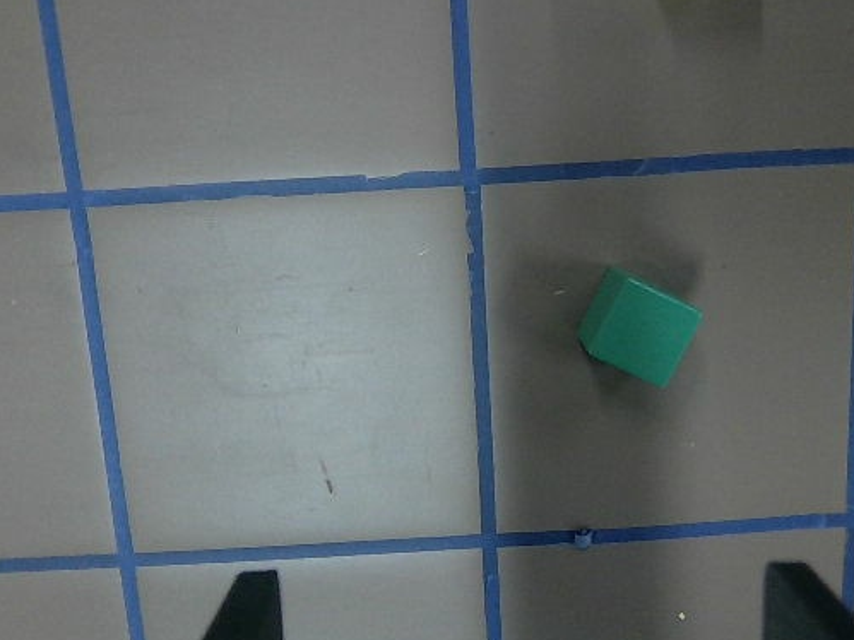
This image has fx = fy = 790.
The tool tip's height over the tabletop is 34 cm.
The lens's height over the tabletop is 48 cm.
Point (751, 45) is 0 cm above the tabletop.
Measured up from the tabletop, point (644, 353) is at 5 cm.
